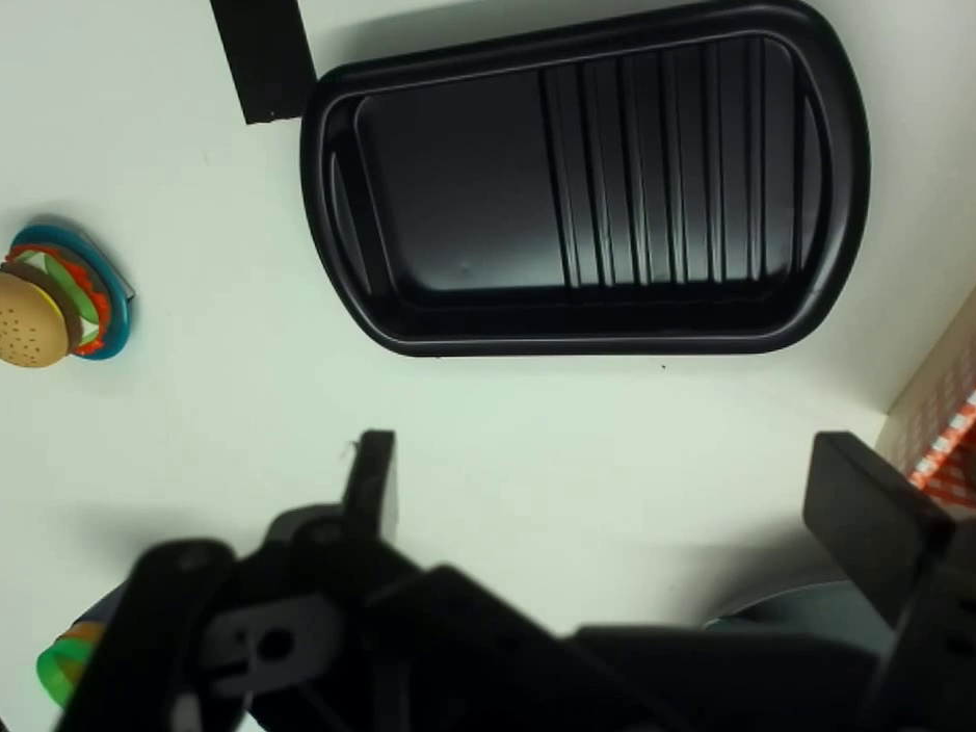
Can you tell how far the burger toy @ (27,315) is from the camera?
0.475 meters

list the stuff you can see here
black pan, toy burger, black strip, red and white checkered item, dark rounded object, green-ended object, gripper

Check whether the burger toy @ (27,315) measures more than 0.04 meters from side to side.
yes

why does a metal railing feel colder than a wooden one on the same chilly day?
metal conducts heat away from your hand faster than wood does.

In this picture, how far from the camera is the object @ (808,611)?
0.433 meters

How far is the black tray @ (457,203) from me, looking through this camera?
0.394 meters

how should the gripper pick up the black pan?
grip it by the raised rim and keep it level as it lifts.

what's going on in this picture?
a robot gripper is over a white surface with a black ribbed pan, a toy burger and a few other items around the edges.

